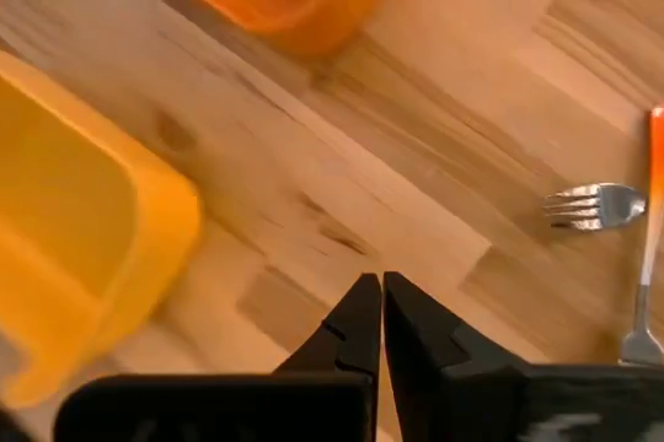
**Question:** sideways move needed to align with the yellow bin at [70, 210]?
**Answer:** 20cm to the left

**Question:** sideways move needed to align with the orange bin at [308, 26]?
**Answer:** 3cm to the left

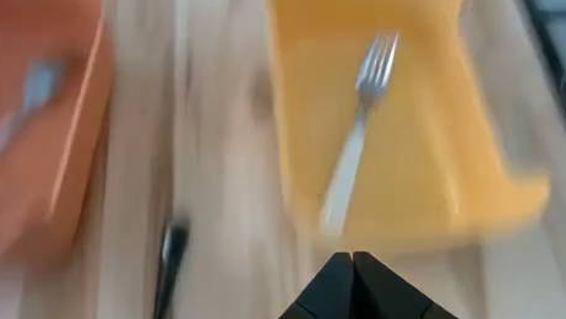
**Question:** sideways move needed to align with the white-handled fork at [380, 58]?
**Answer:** 4cm to the right

